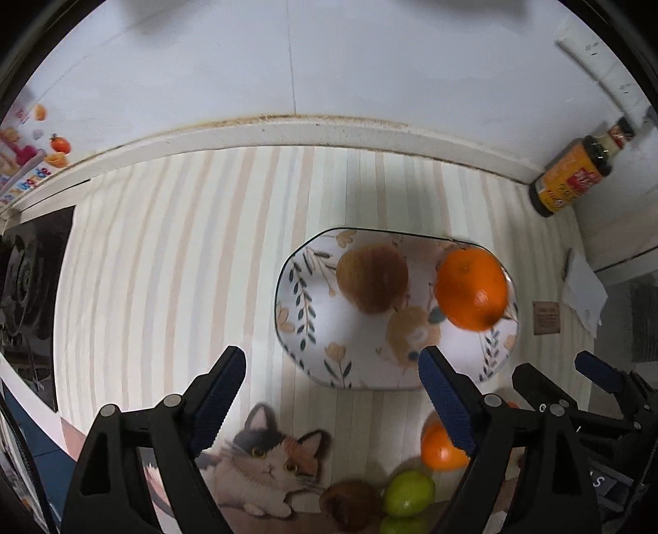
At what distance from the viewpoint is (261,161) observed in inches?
11.87

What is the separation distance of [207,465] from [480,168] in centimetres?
55.9

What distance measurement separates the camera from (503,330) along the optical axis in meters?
0.245

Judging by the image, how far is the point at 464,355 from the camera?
24.7 centimetres

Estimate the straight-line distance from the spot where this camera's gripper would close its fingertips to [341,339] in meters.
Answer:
0.121

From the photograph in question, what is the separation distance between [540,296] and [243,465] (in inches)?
17.78

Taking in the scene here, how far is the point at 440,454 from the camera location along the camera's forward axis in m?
0.189

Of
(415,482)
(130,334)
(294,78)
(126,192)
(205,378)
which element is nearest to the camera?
(205,378)

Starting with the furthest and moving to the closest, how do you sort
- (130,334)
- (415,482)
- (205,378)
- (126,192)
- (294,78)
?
(126,192) → (130,334) → (294,78) → (415,482) → (205,378)

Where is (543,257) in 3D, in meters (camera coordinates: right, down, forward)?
(0.334, -0.034, 0.291)

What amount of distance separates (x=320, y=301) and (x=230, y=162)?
0.741ft

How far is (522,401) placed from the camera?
9.48 inches

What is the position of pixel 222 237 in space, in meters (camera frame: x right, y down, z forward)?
(-0.128, -0.049, 0.276)

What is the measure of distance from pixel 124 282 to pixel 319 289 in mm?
268

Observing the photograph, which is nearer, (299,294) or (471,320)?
(471,320)

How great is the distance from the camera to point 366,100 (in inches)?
9.56

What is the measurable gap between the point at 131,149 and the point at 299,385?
1.388 feet

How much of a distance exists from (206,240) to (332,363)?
0.202 metres

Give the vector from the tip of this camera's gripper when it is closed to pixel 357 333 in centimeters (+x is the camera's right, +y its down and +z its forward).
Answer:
(2.7, 2.0, 12.0)

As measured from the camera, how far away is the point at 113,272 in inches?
10.18

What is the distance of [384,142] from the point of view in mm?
298

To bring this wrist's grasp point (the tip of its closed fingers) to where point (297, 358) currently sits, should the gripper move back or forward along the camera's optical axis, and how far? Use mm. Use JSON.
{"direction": "forward", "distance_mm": 93}

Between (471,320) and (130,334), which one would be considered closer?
(471,320)

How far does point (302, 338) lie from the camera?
239 mm

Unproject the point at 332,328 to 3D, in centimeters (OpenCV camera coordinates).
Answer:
(0.1, 5.0, 25.1)

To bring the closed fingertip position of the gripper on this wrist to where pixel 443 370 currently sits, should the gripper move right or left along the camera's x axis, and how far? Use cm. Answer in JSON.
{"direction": "right", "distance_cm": 4.6}
